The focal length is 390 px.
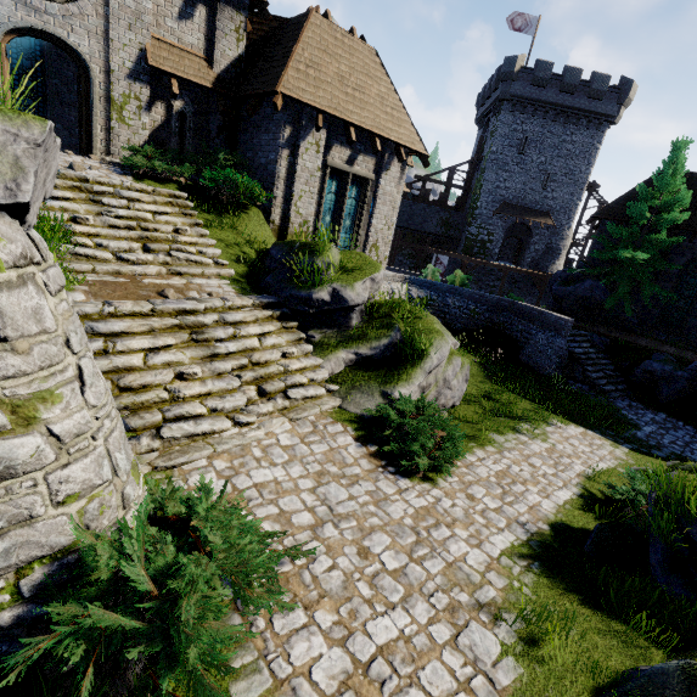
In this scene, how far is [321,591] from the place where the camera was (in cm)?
453

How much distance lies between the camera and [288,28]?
13593 millimetres

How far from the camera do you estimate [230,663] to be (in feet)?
11.8

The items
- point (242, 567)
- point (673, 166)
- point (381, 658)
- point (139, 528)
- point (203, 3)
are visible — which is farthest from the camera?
point (673, 166)

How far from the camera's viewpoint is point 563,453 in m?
10.1

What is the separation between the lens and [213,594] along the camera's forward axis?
3.21 m

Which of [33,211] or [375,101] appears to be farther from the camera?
[375,101]

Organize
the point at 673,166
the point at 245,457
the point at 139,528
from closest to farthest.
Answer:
the point at 139,528 < the point at 245,457 < the point at 673,166

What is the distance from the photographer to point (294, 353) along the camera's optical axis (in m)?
8.81

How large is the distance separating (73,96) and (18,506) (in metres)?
18.4

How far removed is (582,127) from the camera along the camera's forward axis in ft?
115

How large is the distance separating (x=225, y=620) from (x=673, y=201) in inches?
981

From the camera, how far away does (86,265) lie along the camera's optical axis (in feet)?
25.5

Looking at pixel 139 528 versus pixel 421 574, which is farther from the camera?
pixel 421 574

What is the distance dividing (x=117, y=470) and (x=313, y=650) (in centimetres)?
263

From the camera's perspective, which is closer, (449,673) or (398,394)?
(449,673)

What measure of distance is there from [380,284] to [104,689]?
918 cm

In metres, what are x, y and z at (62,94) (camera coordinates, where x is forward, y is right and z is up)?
(15.25, -10.86, 9.68)

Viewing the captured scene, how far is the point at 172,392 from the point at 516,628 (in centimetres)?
591

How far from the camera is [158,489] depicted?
448cm

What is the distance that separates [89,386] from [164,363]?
10.8ft

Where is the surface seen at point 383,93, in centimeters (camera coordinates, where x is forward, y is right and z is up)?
(1487, 136, 973)

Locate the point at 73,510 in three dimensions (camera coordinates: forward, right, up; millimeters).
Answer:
(3398, -2349, -1386)
